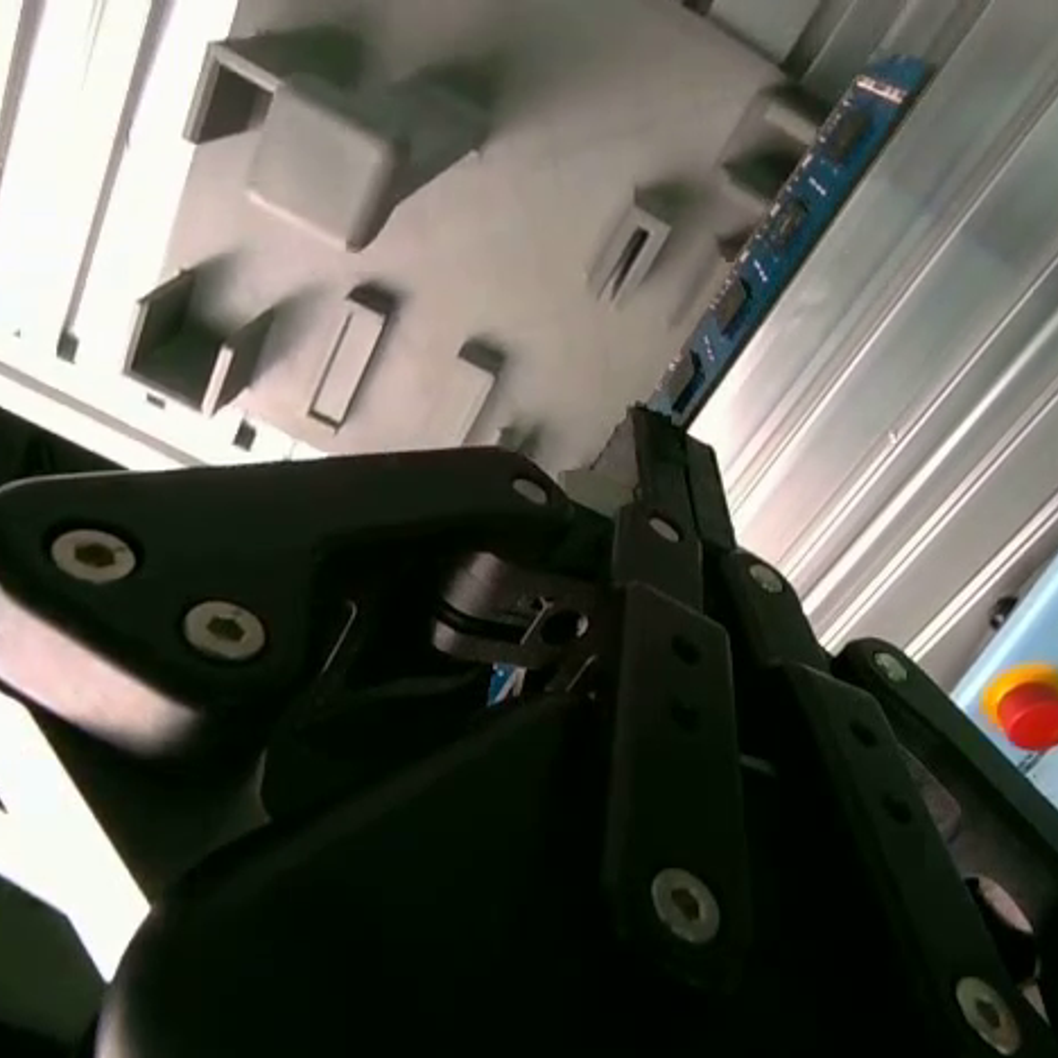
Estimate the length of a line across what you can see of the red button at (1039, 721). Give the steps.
Real span ≈ 2.8 cm
Edge pixels: (1021, 685), (1051, 746)
Span in the image = √((1051 - 1021)² + (746 - 685)²) = 68 px
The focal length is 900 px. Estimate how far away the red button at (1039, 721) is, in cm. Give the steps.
Depth = focal length · real span / span in the image = 900 · 2.8 / 68 = 37.1 cm
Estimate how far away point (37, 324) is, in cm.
36.8
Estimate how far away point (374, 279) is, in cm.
34.5
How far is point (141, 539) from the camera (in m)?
0.078
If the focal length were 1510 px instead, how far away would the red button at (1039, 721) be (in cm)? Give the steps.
Depth = focal length · real span / span in the image = 1510 · 2.8 / 68 = 62.2 cm
